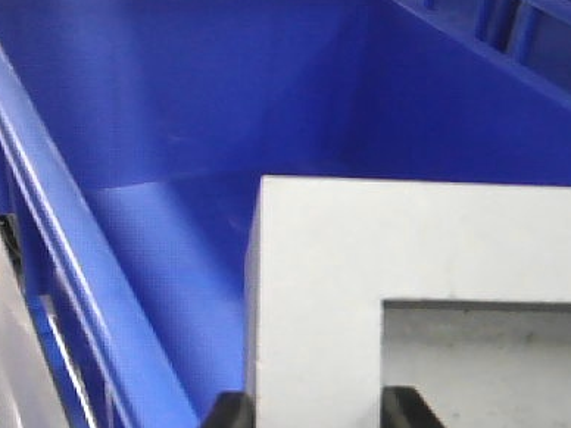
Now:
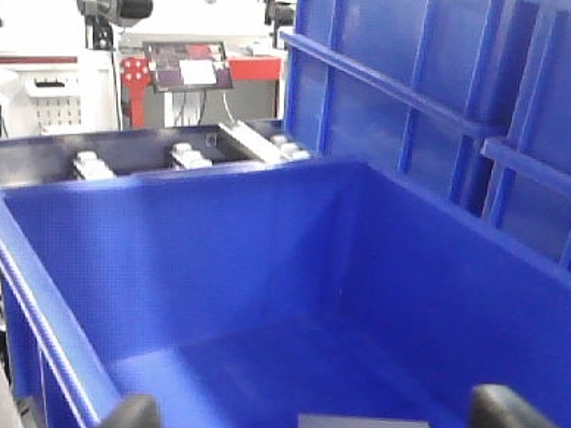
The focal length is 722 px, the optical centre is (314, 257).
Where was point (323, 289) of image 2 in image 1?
[325, 130]
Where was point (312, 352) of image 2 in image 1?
hidden
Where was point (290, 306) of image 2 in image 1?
[290, 147]
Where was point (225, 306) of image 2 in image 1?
[220, 140]
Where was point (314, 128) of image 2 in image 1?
out of view
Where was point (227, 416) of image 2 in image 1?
[214, 247]
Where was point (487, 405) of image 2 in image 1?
on the gripper
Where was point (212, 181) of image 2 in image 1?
out of view
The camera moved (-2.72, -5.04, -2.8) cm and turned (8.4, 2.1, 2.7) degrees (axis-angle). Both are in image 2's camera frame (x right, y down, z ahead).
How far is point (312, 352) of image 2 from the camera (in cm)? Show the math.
In image 1: hidden, so can't triangulate
Depth by eye ≈ 68.7 cm
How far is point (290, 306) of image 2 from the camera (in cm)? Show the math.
In image 1: (290, 147)
Lens distortion: small
With the camera's turn undone = (290, 147) rotated by (-8.4, -2.1, -2.7) degrees = (261, 255)
Parallax in y = 255 − 306 = -51 px
Pixels from centre = 255 − 257 = -2 px
Depth = (focal length × move down − pixels from centre × move ahead) / parallax = (722 × (-5.04) − (-2) × (-2.8)) / (-51) = (-3638.88 − 5.6) / (-51) = -3644.48 / (-51) = 71.5 cm
